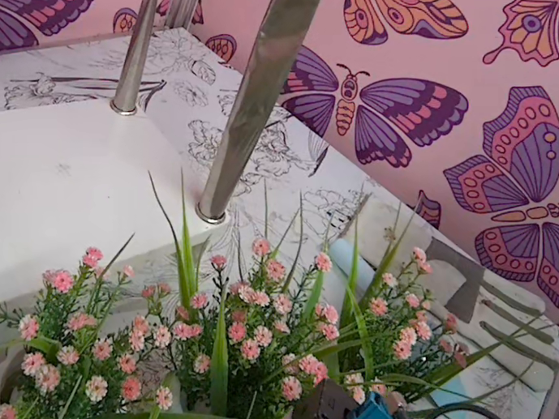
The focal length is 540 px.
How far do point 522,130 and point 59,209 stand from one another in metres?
0.566

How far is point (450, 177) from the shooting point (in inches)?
31.27

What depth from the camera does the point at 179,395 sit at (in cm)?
33.2

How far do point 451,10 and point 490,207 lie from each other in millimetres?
247

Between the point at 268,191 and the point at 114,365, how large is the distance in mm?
430

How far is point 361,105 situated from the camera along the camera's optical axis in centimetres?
82.8

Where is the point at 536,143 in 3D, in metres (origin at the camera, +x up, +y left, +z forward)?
(0.080, -0.304, 0.725)

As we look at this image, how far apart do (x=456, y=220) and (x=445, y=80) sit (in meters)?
0.183

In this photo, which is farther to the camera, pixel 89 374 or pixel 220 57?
pixel 220 57

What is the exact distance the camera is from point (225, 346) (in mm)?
302

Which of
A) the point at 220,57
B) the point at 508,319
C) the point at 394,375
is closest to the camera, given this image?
the point at 394,375

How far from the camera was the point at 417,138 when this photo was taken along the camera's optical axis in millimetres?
802

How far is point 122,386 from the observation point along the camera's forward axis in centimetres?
27.8

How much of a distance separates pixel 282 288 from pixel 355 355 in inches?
2.56

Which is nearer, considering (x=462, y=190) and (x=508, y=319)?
(x=508, y=319)

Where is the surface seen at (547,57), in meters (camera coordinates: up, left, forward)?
(0.170, -0.304, 0.685)

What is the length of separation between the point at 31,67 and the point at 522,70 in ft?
2.014

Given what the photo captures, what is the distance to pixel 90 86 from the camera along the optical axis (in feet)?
2.269

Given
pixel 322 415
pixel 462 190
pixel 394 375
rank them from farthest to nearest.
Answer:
pixel 462 190
pixel 394 375
pixel 322 415

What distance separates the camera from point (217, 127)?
2.466ft

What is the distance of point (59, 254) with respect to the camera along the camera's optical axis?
408mm

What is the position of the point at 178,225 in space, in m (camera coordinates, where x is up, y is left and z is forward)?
(-0.012, 0.094, 0.487)
